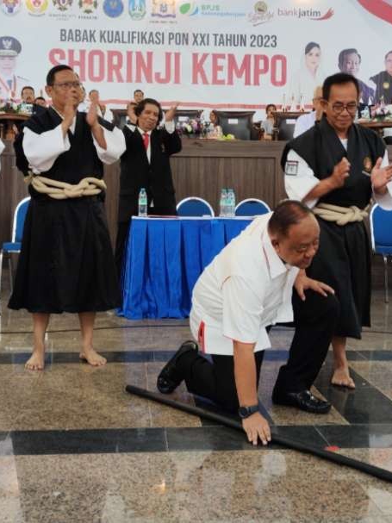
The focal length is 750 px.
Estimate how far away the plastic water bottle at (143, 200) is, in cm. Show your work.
Endpoints: (143, 187), (143, 216)
Physical span ≈ 21.8 cm
Apparent span = 216 − 187 = 29 px
Depth = focal length × physical span ÷ apparent span = 750 × 21.8 ÷ 29 = 563.8 cm
